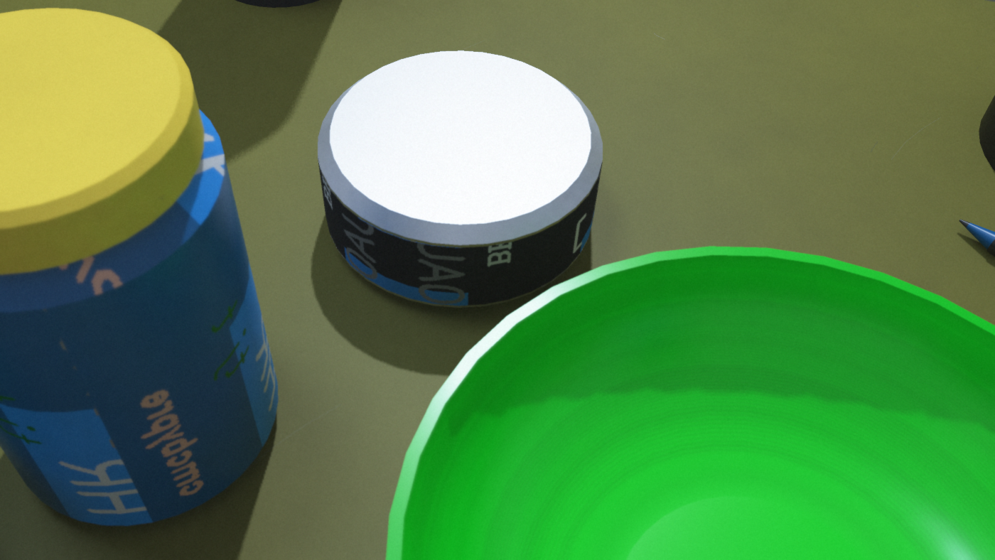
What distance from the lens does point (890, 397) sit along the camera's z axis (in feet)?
0.82

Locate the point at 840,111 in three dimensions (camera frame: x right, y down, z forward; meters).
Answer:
(0.125, -0.061, 0.355)

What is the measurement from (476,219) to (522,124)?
0.04 m

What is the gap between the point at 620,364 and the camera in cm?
25.3

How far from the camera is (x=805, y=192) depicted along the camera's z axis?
0.33 meters

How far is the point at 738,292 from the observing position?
10.01 inches

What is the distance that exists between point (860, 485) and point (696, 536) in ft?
0.15

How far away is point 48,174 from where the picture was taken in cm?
16.5

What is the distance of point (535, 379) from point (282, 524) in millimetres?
72

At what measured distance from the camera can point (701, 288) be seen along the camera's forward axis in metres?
0.25

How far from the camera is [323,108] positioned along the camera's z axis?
1.132 feet

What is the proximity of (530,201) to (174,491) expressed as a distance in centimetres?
11.8

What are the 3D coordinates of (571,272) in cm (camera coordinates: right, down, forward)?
(2.3, -0.2, 29.9)

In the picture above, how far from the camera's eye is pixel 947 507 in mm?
240

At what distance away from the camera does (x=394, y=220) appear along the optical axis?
26.5 centimetres

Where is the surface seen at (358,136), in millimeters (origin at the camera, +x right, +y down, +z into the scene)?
(-41, -42, 284)

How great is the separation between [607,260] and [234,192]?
0.401 feet

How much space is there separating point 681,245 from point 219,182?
0.16 metres

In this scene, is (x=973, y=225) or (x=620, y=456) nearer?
(x=620, y=456)

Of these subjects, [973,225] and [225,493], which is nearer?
[225,493]
